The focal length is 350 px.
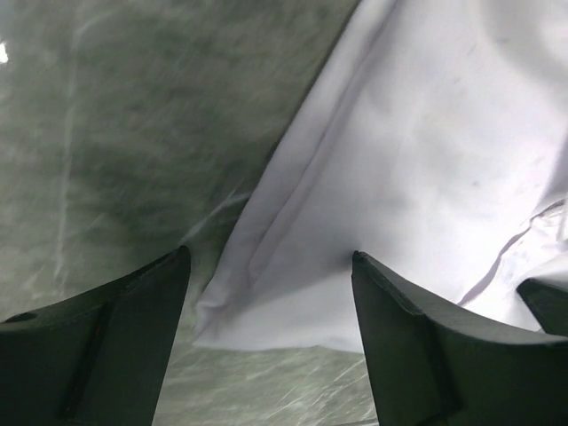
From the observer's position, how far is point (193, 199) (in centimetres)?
13.6

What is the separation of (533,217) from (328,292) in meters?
0.130

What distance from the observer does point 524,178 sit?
0.579 ft

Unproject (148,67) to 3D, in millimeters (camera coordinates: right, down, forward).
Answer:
(-40, -44, 104)

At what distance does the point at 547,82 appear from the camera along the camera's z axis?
0.494ft

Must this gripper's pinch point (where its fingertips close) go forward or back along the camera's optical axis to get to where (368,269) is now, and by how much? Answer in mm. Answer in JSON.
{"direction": "back", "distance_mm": 26}

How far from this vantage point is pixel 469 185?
0.169m

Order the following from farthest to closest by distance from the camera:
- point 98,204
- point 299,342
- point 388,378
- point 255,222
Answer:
1. point 299,342
2. point 255,222
3. point 98,204
4. point 388,378

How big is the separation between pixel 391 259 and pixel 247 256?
0.073m

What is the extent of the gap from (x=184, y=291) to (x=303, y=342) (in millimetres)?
73

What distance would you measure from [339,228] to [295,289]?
3.6 cm

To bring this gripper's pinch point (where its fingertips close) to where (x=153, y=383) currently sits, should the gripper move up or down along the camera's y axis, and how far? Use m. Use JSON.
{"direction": "down", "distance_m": 0.037}

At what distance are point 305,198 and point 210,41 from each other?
0.070 meters

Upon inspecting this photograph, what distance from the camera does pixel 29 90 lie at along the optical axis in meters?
0.097

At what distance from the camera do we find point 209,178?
133mm

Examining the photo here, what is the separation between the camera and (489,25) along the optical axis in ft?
0.433

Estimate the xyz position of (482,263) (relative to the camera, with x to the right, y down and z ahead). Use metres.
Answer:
(0.117, 0.028, 0.202)

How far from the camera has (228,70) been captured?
0.112 meters

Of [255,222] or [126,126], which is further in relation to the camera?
[255,222]

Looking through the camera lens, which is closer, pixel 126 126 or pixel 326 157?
pixel 126 126

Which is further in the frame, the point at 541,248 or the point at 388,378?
the point at 541,248

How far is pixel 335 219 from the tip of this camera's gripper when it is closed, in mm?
34

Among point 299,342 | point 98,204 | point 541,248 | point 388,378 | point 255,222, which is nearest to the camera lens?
point 388,378

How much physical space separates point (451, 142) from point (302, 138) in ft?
0.228

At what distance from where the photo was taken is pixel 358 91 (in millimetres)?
130

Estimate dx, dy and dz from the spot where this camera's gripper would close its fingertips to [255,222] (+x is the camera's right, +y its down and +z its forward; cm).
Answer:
(-0.6, -1.5, 0.3)

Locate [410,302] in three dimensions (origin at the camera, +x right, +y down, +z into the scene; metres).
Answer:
(0.033, 0.023, 0.090)
